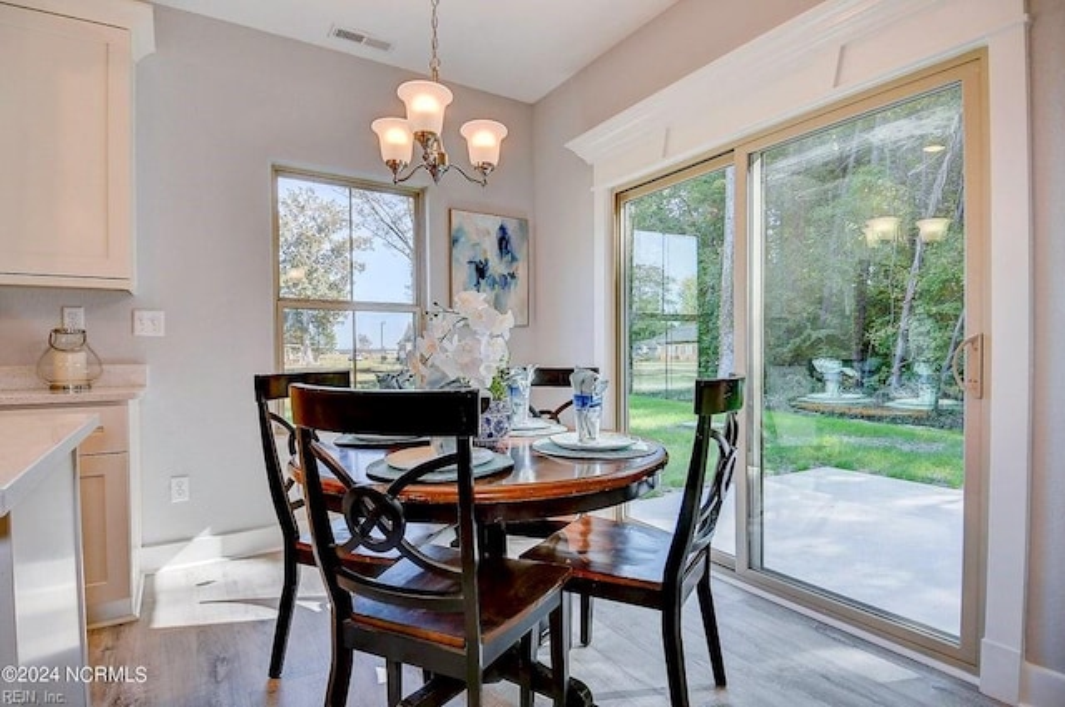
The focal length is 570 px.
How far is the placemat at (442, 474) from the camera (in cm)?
138.2
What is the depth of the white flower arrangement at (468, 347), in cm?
150.7
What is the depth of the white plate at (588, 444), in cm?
169.9
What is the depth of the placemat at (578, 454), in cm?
162.0
